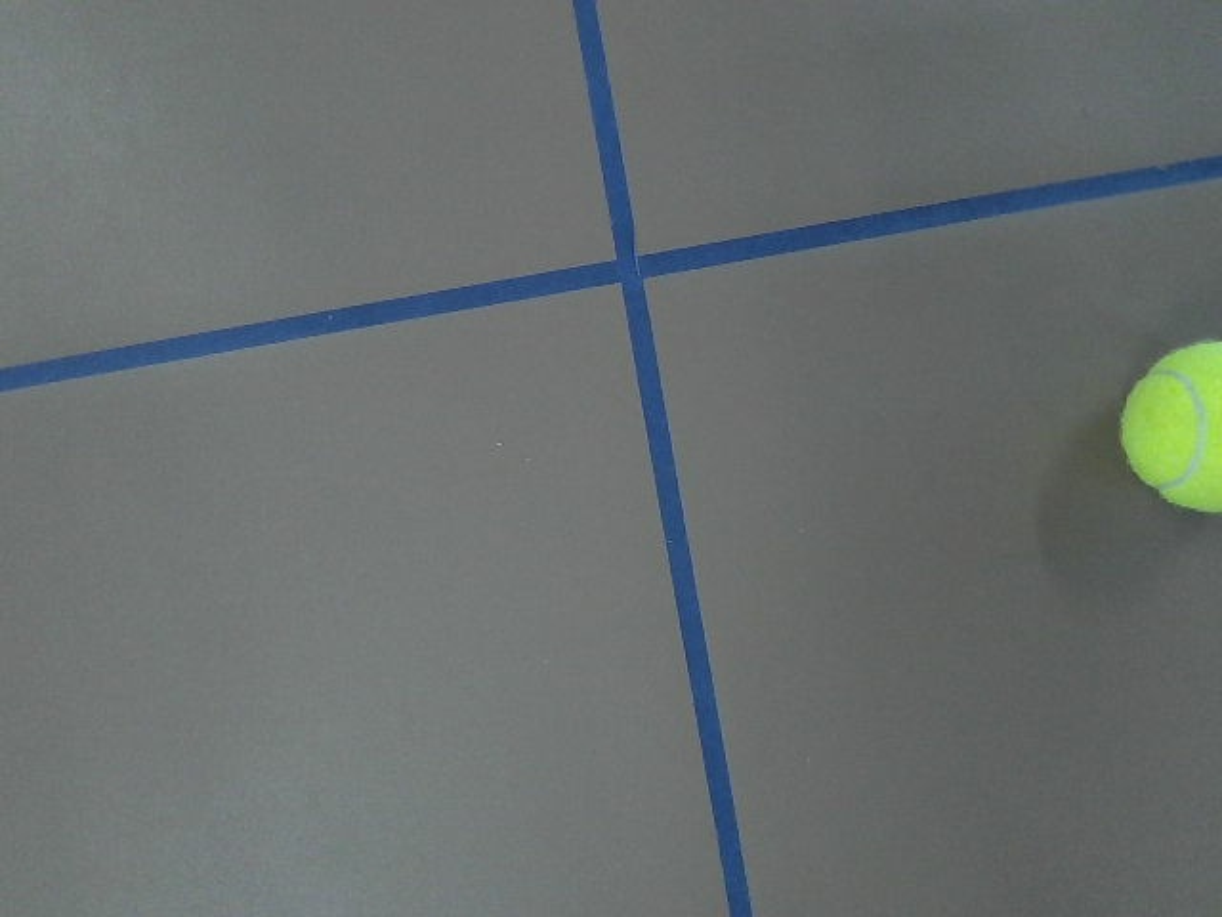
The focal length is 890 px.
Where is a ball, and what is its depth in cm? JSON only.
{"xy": [1182, 425], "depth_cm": 33.6}
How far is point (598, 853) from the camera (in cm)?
40.0
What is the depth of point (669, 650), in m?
0.396
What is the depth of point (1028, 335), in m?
0.389
